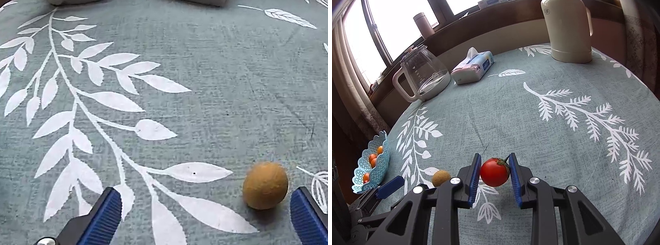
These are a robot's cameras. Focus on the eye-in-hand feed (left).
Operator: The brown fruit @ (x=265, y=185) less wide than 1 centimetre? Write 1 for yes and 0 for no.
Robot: 0
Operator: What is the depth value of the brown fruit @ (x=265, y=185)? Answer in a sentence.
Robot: The brown fruit @ (x=265, y=185) sits 14.2 centimetres from the camera.
